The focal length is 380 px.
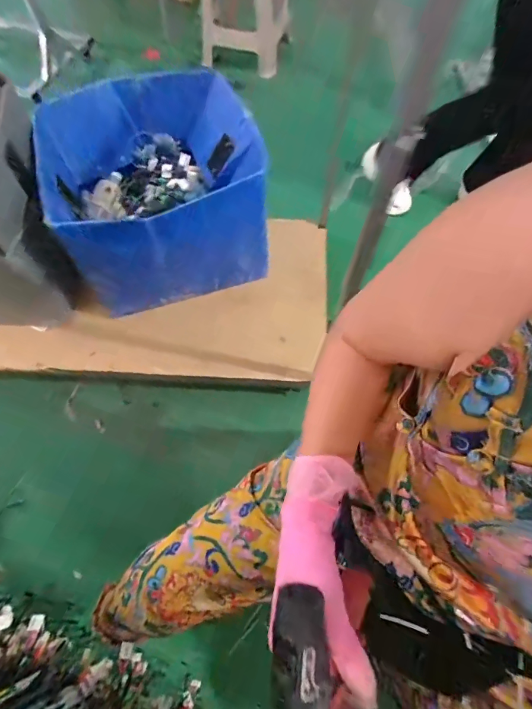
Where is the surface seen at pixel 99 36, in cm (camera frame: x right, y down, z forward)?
(-88.1, -168.2, 201.1)

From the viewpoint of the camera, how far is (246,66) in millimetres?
1814

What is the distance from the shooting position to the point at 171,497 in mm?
1109

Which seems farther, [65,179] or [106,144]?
[106,144]

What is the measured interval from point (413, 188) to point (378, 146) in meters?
0.209

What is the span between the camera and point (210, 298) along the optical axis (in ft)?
3.649

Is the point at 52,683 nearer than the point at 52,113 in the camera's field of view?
Yes

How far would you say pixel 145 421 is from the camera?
1.145 meters

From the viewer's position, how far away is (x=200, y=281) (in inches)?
43.86

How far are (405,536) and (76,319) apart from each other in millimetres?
1025

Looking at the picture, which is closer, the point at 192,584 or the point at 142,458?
the point at 192,584

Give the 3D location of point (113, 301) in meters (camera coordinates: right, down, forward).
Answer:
(-0.435, -0.151, 1.081)

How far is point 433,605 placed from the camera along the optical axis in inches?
15.52

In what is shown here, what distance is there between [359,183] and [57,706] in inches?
68.76

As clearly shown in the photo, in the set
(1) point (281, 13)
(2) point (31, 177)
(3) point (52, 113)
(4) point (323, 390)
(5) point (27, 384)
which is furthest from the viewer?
(1) point (281, 13)

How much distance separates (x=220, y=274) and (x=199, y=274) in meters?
0.064

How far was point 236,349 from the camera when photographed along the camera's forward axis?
3.568 feet

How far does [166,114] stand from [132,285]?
0.491 metres

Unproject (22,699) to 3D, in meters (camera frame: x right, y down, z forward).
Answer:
(-0.372, 0.527, 0.581)

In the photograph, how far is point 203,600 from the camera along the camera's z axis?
20.41 inches

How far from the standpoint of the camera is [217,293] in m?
1.125

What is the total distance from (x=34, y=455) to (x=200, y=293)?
2.188ft

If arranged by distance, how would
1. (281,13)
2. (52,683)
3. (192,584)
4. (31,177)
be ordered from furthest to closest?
(281,13), (31,177), (52,683), (192,584)
